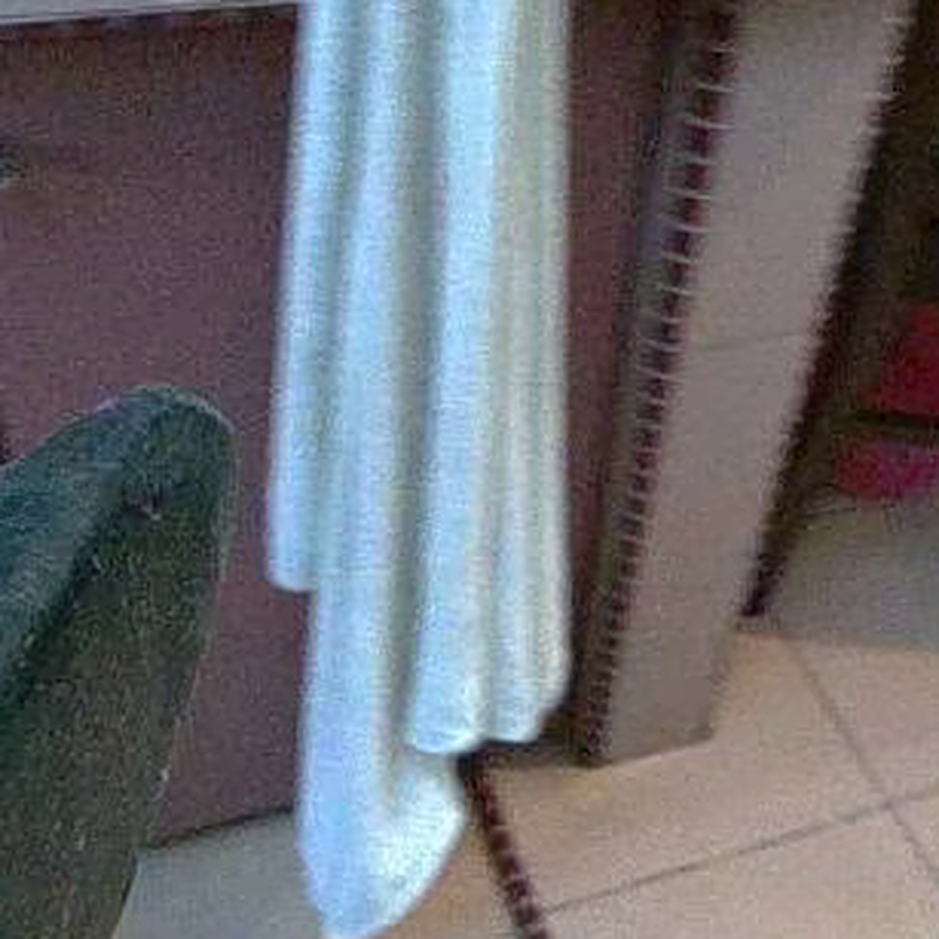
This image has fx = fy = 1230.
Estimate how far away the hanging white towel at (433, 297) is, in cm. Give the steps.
Physical size ≈ 11.7 cm
Endpoints: (282, 296), (563, 299)
Apparent size = √((563 - 282)² + (299 - 296)²) = 281 px
Distance from the camera = focal length × physical size / apparent size = 1230 × 11.7 / 281 = 51.2 cm
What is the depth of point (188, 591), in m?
0.09
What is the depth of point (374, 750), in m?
0.67
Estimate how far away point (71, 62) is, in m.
0.49
